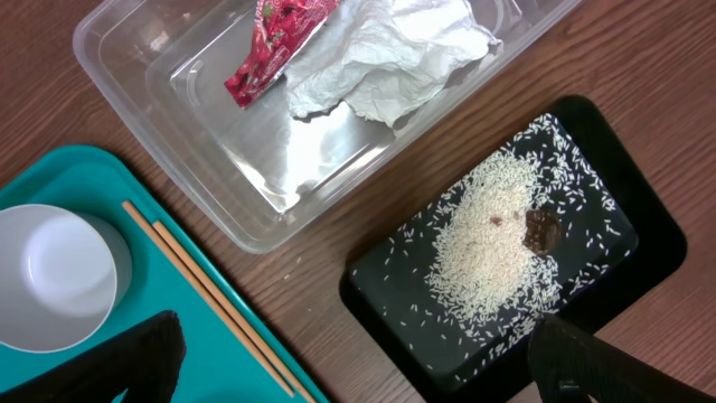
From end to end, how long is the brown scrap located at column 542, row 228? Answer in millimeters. 46 mm.
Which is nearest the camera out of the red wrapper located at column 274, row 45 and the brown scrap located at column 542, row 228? The red wrapper.
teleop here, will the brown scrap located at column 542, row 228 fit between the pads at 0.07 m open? Yes.
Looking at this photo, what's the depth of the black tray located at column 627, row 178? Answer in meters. 0.327 m.
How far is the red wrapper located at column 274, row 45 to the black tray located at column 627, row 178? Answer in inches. 13.0 in.
